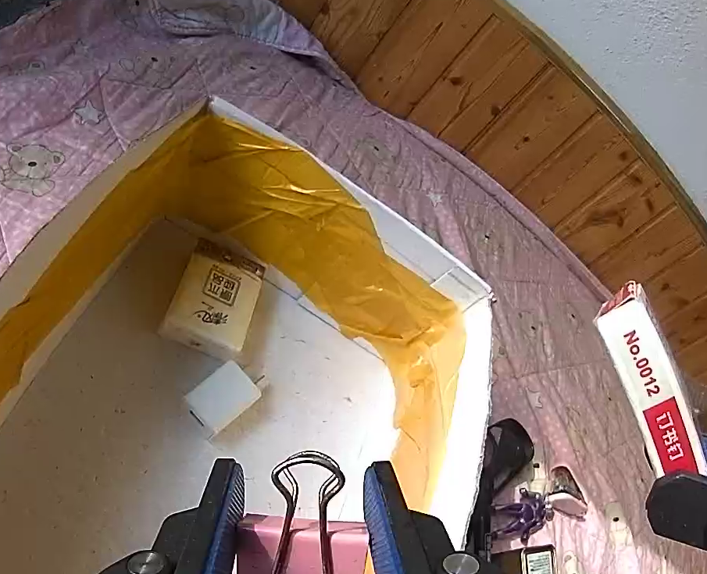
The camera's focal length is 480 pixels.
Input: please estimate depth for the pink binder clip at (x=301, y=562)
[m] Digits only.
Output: 0.095
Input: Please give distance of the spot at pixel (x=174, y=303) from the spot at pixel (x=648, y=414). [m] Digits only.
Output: 0.258
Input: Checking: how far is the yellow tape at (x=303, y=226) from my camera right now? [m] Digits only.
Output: 0.312
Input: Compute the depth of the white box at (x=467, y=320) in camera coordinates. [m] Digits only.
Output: 0.307
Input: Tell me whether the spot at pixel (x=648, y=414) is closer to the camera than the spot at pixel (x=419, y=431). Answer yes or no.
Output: Yes.
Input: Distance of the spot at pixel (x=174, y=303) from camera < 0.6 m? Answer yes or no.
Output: Yes.
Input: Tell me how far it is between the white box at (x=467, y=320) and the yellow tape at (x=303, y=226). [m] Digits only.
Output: 0.122
